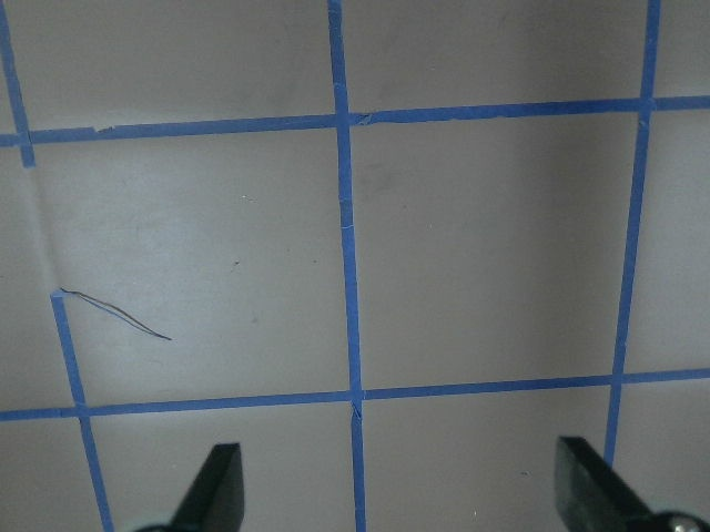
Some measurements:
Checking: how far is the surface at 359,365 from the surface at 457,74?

approx. 25.6 centimetres

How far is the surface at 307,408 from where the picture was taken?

approx. 46.8 centimetres

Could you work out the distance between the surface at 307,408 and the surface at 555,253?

approx. 25.8 centimetres

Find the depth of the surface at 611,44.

approx. 39.1 centimetres

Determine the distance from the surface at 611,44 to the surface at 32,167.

approx. 45.9 centimetres

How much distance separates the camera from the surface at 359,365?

approx. 45.8 centimetres

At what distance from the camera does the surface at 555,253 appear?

approx. 43.5 centimetres

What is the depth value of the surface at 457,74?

approx. 39.3 centimetres

